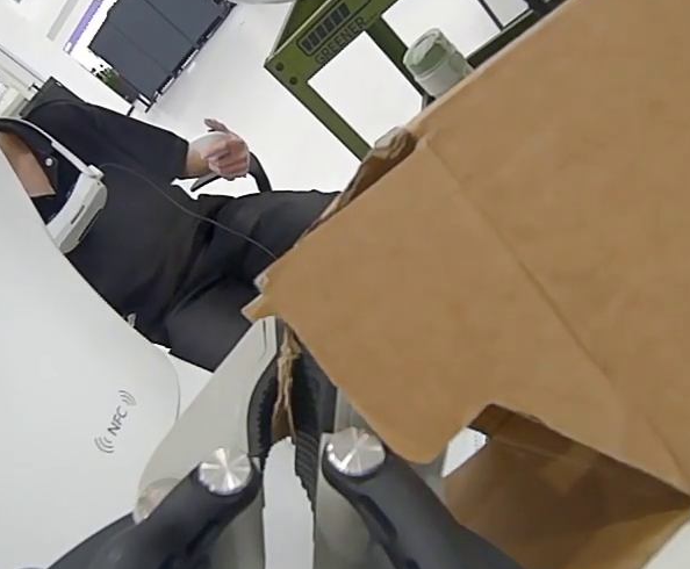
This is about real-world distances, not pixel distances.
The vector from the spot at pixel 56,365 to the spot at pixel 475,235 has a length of 26.0 centimetres.
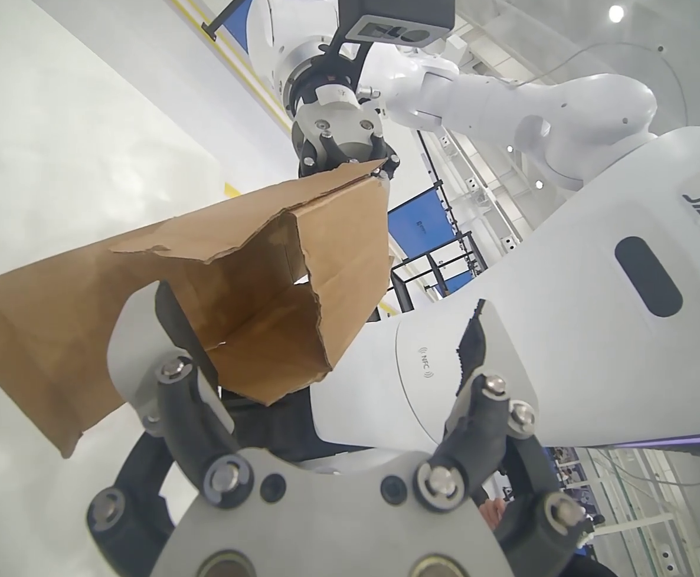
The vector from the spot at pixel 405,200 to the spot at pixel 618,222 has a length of 394.1 centimetres.
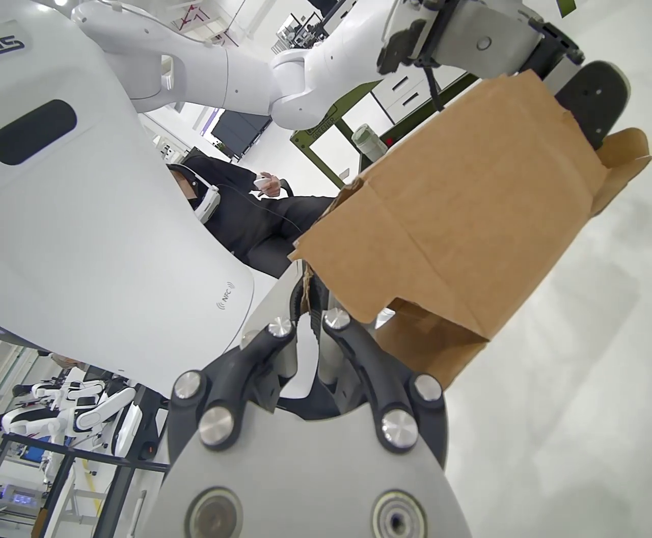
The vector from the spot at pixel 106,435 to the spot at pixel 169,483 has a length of 328.9 centimetres.
